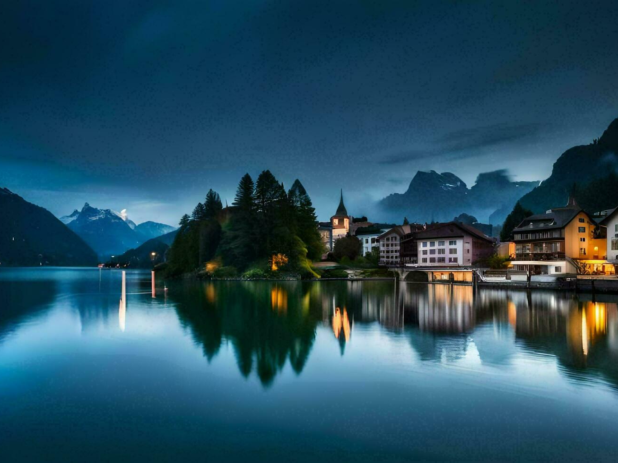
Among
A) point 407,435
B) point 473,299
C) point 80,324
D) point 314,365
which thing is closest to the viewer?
point 407,435

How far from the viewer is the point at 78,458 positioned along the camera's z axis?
375 inches

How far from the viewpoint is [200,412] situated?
40.6 ft

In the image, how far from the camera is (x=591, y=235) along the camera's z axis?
68.9 meters

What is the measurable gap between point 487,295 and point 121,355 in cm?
4447

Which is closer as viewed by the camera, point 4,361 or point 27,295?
point 4,361

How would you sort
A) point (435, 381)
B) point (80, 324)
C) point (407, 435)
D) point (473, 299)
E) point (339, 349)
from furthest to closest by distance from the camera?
point (473, 299), point (80, 324), point (339, 349), point (435, 381), point (407, 435)

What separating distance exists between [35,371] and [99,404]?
6302mm

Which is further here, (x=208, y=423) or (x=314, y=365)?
(x=314, y=365)

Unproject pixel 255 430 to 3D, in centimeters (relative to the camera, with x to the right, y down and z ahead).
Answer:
(-137, 513, 1086)

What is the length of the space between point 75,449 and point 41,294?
57709 mm

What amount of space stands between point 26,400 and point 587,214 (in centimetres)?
7885

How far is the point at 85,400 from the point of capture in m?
13.7

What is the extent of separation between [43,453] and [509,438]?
11.0 m

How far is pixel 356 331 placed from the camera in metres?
25.8

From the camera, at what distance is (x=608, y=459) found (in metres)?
8.97

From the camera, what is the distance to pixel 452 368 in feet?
54.2

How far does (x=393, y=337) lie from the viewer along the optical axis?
77.9 ft

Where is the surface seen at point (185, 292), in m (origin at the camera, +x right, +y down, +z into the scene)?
(-17.58, 8.73, 60.29)

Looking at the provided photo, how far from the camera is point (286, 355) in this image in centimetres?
1939

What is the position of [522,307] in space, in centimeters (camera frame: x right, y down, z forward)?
(1970, 705, 3831)

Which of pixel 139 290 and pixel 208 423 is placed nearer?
pixel 208 423

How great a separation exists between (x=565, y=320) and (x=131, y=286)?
68486mm
